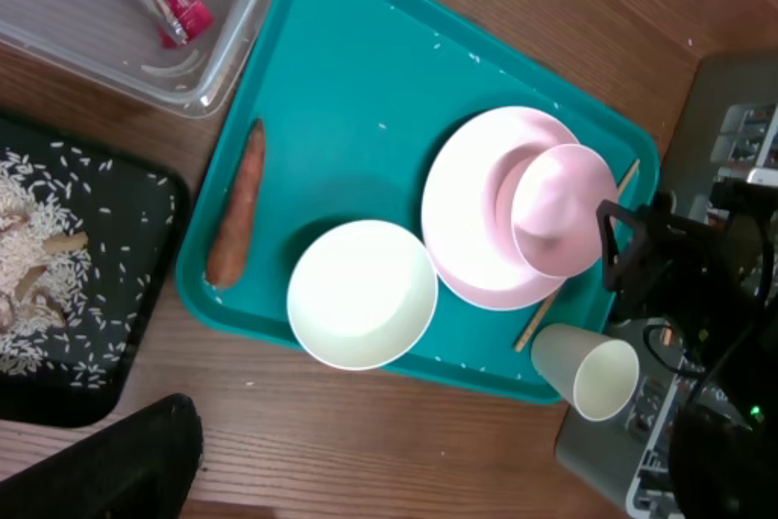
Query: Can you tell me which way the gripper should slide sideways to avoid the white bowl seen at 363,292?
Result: right
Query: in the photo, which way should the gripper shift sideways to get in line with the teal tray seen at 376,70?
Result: left
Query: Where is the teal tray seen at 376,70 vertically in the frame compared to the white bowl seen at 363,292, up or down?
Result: up
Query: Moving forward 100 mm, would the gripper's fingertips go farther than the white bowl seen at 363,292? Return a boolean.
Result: false
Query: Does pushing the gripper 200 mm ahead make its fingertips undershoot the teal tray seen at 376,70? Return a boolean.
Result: true
